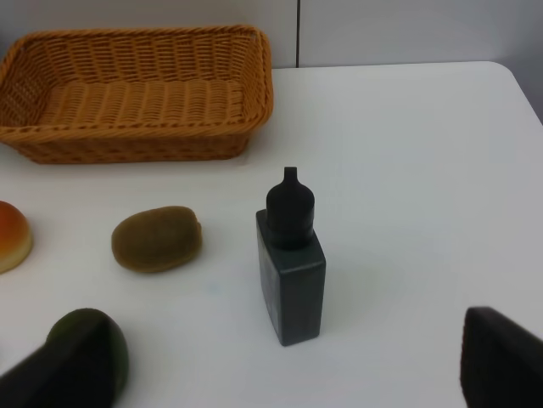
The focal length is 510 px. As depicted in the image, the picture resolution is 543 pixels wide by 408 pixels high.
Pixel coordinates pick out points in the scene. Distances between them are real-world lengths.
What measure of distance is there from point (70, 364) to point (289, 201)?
0.230 metres

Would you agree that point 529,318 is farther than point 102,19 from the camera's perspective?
No

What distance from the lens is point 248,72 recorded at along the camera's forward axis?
0.619m

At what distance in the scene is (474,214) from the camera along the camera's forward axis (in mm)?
498

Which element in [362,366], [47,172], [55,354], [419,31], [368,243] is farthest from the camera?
[419,31]

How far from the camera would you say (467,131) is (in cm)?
58.7

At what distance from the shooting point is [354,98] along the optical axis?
0.637 meters

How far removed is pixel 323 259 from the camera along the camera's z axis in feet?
1.110

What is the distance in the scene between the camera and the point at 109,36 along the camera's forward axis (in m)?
0.610

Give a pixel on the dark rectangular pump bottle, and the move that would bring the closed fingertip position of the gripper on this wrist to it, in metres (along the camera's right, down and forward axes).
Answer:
(290, 272), offset (0.008, 0.011, 0.212)

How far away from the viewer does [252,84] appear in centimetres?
59.3

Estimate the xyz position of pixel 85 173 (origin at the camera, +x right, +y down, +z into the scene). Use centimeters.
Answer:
(-19.9, -3.7, 55.1)

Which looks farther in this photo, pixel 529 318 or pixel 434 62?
pixel 434 62

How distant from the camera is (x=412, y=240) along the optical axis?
47.9 centimetres

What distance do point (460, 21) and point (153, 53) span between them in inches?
14.96

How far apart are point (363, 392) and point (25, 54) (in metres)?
0.516

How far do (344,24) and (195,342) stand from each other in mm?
434

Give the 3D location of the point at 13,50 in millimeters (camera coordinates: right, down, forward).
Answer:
(-289, -178, 582)
